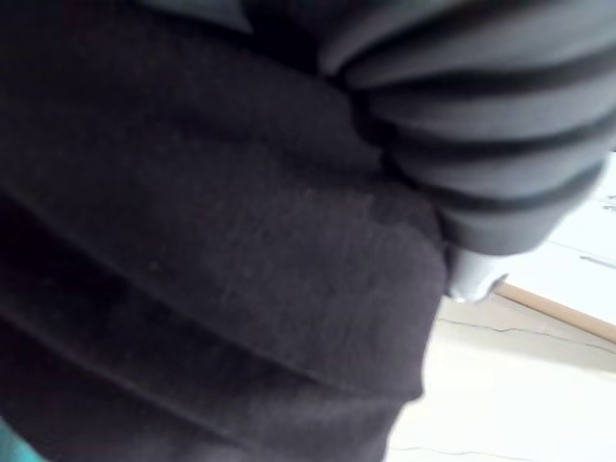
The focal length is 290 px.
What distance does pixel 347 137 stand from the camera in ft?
0.228

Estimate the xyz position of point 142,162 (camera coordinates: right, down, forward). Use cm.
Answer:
(-3.7, -1.7, 6.2)

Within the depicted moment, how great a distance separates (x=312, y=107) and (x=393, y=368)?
0.200 feet

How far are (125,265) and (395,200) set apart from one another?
0.062 meters

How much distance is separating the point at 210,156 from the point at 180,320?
0.123 ft

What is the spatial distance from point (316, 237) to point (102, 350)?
0.050 m

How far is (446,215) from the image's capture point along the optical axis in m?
0.070

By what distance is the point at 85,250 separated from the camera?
0.062 meters

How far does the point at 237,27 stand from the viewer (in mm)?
61

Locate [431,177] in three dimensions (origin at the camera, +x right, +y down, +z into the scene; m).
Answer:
(0.025, -0.014, 0.064)

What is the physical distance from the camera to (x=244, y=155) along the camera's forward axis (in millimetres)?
64

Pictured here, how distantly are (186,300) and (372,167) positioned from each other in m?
0.053

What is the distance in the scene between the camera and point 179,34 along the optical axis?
0.199 feet

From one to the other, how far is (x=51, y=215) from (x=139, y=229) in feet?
0.054

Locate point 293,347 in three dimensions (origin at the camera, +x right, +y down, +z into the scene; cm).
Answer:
(-0.5, 2.4, 6.4)

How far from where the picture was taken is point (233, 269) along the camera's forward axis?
6.4cm

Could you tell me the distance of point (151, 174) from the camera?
0.062 meters

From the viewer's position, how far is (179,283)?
6.3cm
